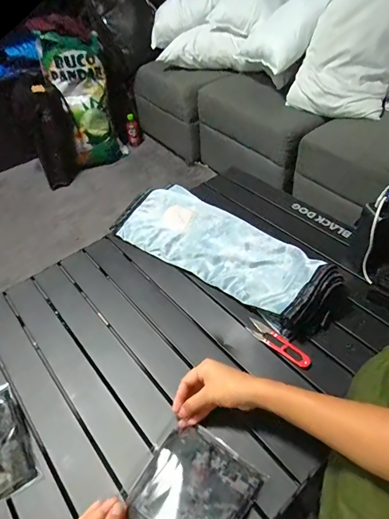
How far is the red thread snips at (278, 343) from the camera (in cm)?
57.7
